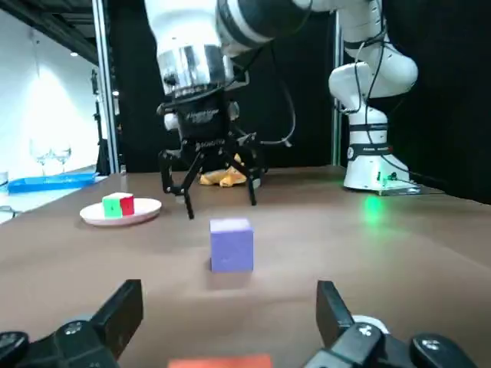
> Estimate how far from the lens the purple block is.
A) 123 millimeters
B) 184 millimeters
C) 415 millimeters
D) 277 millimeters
C)
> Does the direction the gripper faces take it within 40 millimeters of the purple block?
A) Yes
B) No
B)
